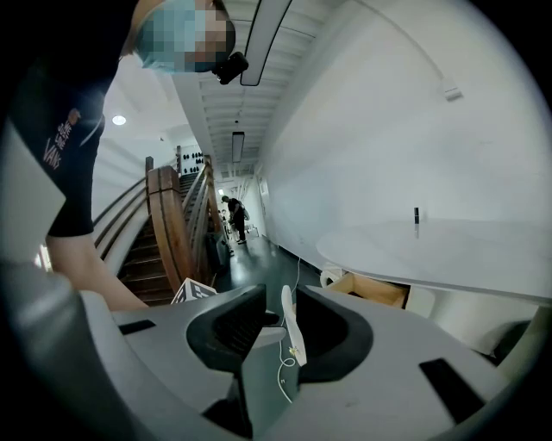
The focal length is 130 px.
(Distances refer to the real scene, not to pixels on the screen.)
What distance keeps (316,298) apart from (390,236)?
0.50 meters

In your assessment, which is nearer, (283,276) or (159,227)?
(159,227)

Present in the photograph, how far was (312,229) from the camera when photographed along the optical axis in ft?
4.96

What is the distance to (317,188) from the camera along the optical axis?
1.26 metres

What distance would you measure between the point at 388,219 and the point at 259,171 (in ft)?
10.22

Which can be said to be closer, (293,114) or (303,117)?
(303,117)

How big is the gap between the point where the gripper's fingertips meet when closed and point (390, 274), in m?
0.26

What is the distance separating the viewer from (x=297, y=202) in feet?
5.71

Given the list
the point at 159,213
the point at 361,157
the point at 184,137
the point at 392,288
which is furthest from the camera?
the point at 184,137

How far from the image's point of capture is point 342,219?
1.03m

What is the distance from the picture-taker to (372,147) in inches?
25.08

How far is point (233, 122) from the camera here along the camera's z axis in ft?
5.92

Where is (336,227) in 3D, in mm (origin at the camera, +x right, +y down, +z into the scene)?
(531, 57, 1119)

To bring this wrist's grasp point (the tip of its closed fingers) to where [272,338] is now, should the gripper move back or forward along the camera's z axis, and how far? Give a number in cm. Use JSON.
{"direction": "forward", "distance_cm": 7.5}

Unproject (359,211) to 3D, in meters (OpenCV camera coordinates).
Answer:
(0.590, -0.074, 0.857)

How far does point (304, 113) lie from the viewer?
3.682ft

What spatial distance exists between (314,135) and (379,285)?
4.232ft

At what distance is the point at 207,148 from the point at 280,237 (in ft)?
7.55

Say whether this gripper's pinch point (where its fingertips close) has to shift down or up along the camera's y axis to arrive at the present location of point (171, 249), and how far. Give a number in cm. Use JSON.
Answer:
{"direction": "down", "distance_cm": 10.8}

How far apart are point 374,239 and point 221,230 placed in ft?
8.31

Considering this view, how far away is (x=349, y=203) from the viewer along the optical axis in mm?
925

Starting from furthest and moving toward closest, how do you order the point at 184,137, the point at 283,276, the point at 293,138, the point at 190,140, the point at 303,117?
the point at 190,140
the point at 184,137
the point at 283,276
the point at 293,138
the point at 303,117

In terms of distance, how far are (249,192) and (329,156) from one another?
3548mm

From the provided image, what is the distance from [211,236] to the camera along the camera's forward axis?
6.020ft

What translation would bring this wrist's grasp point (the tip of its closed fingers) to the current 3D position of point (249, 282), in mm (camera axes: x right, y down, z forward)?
(-384, 783, 1571)

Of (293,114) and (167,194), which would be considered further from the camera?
(293,114)

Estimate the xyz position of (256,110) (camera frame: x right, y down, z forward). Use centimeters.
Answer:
(-33.1, -171.5, 163.8)
